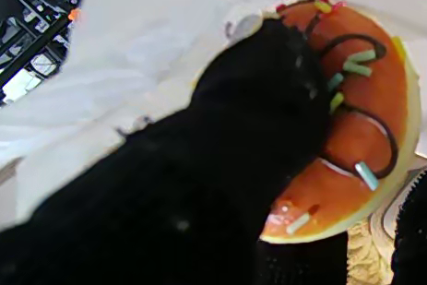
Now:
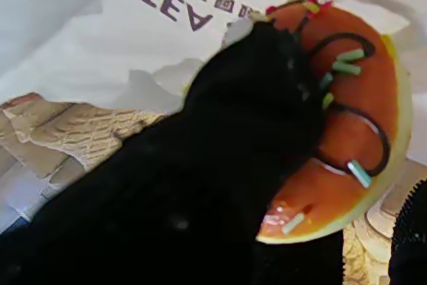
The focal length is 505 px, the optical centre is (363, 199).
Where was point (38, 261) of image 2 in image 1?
on the gripper
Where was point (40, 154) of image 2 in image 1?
hidden
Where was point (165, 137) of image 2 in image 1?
on the gripper
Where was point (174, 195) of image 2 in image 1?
on the gripper
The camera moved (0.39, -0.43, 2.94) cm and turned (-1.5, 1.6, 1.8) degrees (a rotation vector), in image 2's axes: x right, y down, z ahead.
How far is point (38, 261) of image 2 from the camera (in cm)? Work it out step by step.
Same point in image 1: it moves with the camera, so can't triangulate
Estimated depth ≈ 5.5 cm
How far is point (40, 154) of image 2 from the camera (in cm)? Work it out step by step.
Same point in image 1: hidden, so can't triangulate
Estimated depth ≈ 81.8 cm
